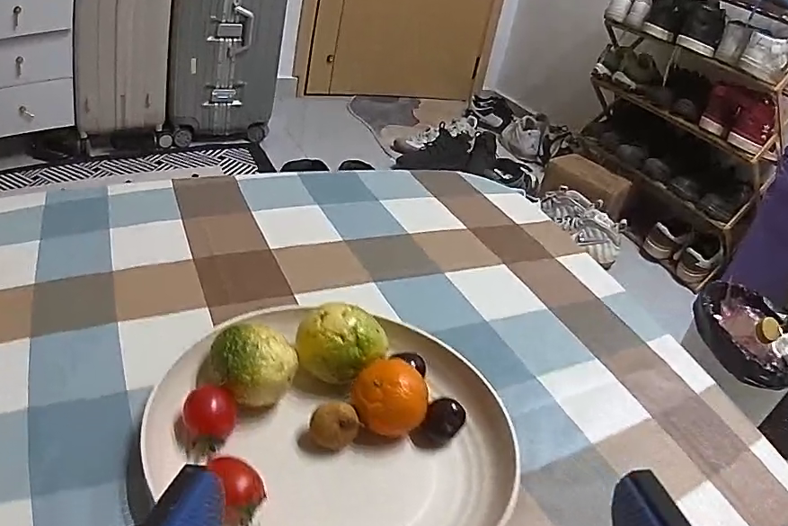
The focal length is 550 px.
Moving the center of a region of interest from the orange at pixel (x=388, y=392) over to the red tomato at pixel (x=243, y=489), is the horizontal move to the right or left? left
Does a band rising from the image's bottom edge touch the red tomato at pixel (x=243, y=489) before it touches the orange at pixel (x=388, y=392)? yes
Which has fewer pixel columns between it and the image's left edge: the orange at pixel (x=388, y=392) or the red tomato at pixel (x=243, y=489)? the red tomato
